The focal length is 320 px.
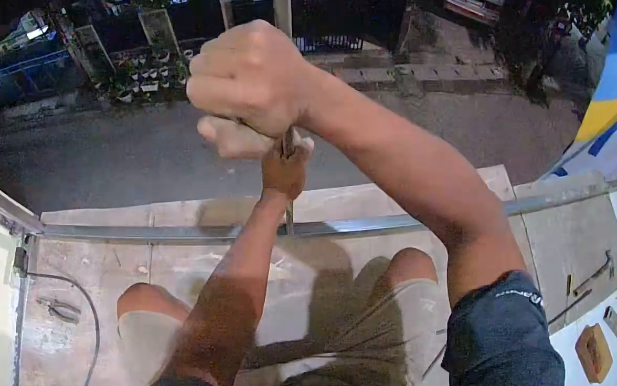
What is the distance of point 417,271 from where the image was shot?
0.684m

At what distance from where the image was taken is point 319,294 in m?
0.799

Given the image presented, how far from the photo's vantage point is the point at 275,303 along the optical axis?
0.824 meters

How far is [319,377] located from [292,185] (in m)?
0.336

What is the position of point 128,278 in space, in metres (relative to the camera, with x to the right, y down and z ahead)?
(-0.525, 0.271, 0.836)

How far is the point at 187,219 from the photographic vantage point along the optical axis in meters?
0.926

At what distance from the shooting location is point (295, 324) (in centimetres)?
79.6

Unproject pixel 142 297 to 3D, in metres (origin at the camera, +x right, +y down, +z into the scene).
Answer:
(-0.340, 0.232, 0.596)

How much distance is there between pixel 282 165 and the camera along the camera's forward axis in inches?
18.34

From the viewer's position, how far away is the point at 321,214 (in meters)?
0.862

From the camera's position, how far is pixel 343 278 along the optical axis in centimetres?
81.8

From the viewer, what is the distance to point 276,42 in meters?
0.226

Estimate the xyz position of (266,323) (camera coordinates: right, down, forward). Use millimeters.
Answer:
(-97, 338, 786)
